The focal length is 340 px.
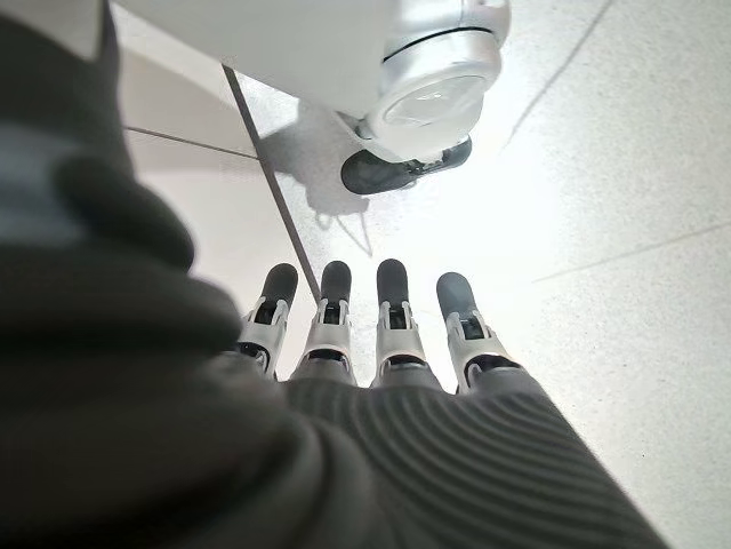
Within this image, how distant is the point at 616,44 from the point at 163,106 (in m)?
0.538

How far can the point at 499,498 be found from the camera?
0.052m

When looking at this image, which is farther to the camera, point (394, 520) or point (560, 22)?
point (560, 22)

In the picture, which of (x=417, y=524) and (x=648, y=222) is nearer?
(x=417, y=524)

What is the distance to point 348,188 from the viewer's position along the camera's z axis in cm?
50.8

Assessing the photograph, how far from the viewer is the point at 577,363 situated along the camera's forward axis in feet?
1.650

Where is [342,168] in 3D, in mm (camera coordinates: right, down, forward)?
(8, -167, 515)

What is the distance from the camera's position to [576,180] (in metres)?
0.468

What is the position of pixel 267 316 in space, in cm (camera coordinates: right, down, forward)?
(-2.2, 1.2, 10.8)

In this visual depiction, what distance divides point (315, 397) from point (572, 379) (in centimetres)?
57.9

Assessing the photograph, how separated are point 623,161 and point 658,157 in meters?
0.044

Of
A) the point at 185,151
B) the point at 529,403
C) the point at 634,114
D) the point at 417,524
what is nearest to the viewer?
the point at 417,524

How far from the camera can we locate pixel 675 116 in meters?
0.428

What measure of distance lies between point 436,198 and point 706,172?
348 millimetres

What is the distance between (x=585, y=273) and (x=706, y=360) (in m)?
0.215

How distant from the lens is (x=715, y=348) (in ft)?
1.545

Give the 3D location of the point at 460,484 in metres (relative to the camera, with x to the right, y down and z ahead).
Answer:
(0.019, 0.032, 0.053)

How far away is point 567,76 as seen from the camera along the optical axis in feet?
1.431

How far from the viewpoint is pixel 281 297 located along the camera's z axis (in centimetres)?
12.1

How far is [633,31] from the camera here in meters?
0.410

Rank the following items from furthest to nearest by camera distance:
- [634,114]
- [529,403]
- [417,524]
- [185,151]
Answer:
[634,114], [185,151], [529,403], [417,524]

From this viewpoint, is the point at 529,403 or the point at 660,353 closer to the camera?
the point at 529,403

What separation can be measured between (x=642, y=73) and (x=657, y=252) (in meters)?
0.235
